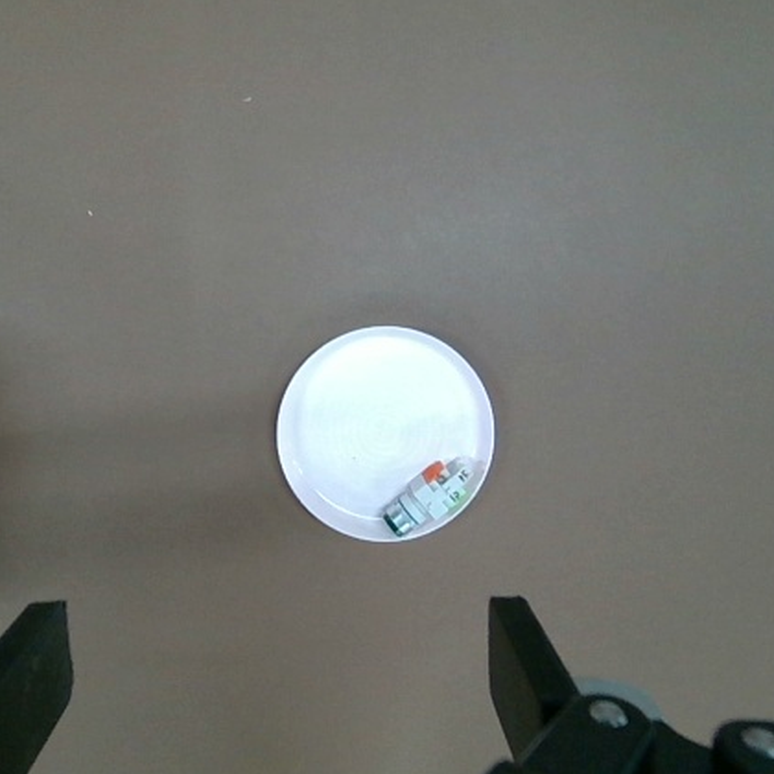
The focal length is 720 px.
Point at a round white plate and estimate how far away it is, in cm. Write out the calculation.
Position in the image: (386, 404)
Opposite edges: (277, 433), (492, 433)
Size in the image = 492 - 277 = 215 px
Real size: about 18.3 cm
Distance = focal length * real size / size in the image = 720 * 18.3 / 215 = 61.3 cm
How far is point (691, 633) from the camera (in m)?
0.626
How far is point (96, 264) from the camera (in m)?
0.616
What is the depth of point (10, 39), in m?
0.605
